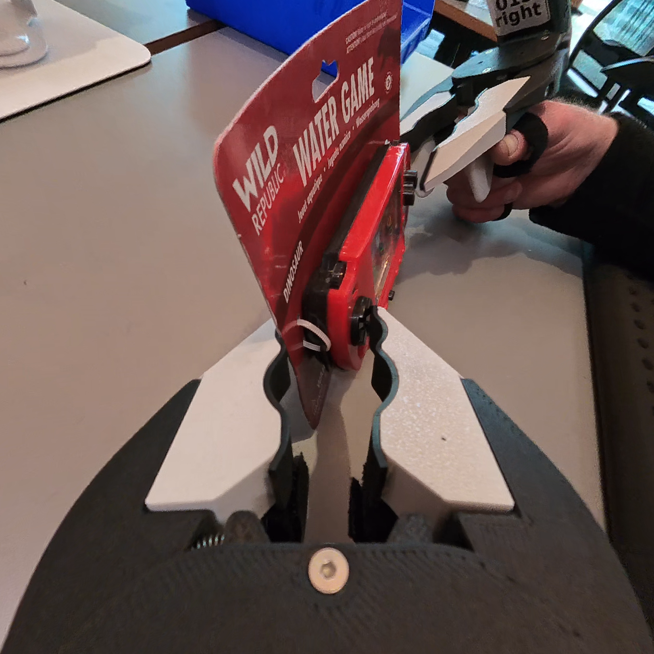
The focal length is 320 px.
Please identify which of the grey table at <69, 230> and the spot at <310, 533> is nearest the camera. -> The spot at <310, 533>.
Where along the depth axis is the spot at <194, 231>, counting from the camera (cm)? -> 24.3 cm or so.
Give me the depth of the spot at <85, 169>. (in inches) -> 9.9 in from the camera.
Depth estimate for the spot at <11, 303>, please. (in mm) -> The spot at <11, 303> sits about 183 mm away.
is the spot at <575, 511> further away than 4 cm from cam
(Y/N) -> Y
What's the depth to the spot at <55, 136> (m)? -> Roughly 0.263 m from the viewpoint.
